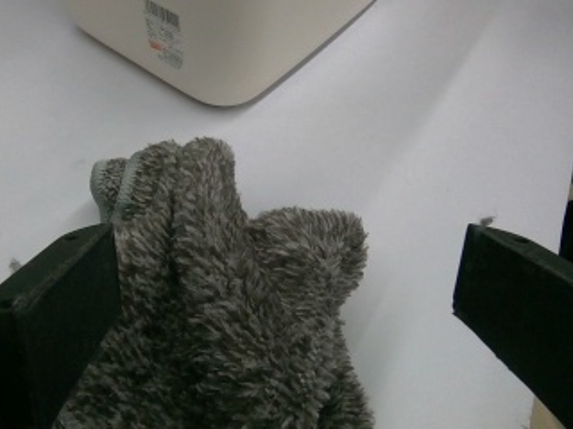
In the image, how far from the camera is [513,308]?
0.083 meters

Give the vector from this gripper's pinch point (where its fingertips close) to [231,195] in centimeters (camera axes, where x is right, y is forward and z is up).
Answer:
(-2.3, 4.8, 1.4)

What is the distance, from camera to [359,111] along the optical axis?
0.889 ft

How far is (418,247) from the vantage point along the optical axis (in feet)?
0.716

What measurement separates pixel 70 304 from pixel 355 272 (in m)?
0.122

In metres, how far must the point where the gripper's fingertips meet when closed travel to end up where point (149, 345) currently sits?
0.059

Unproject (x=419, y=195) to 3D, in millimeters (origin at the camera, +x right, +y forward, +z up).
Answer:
(79, 239, 11)

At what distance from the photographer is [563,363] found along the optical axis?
0.074 meters

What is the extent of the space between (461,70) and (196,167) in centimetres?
26.2

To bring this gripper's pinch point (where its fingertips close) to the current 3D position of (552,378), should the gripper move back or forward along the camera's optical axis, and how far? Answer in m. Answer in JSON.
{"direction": "back", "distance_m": 0.037}

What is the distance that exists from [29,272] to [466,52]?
1.171 ft

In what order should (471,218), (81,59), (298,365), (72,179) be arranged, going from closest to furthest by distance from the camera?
(298,365) < (72,179) < (471,218) < (81,59)

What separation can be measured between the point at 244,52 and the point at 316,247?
5.17 inches

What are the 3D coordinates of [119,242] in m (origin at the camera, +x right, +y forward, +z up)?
(-0.060, 0.134, -0.010)

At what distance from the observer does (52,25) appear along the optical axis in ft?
0.902

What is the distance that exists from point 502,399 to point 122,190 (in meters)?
0.193

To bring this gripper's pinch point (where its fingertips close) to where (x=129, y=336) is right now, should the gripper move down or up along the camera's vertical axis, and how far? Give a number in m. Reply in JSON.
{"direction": "down", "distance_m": 0.034}

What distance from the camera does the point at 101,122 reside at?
9.11 inches

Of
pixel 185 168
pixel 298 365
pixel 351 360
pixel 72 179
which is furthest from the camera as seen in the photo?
pixel 72 179

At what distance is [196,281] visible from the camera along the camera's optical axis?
0.112 m

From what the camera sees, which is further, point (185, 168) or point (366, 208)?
point (366, 208)

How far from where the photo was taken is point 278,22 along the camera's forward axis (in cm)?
21.6

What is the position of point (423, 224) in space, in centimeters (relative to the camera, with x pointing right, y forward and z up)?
(7.7, 22.7, -0.6)

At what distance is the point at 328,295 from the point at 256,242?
0.122ft

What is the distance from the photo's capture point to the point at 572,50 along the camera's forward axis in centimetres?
35.3

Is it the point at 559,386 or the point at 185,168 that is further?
the point at 185,168

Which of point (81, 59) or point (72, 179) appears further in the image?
point (81, 59)
